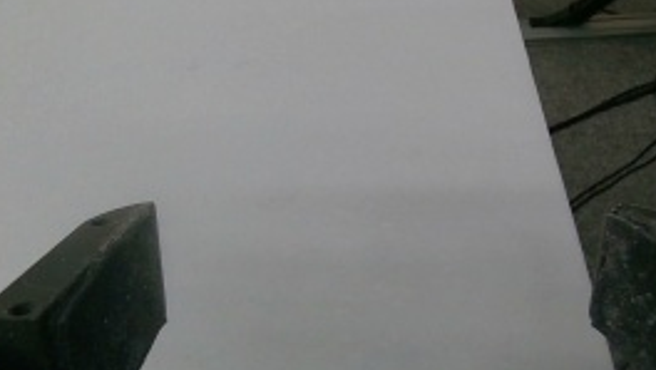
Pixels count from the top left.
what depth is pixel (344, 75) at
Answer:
18.8 cm
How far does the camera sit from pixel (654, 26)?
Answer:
114.6 cm
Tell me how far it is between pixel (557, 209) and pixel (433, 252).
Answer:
3.6 cm
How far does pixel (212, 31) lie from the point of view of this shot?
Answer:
21.9 cm
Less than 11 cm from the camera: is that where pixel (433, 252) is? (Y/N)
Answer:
N
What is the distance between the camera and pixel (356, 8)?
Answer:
21.4 cm
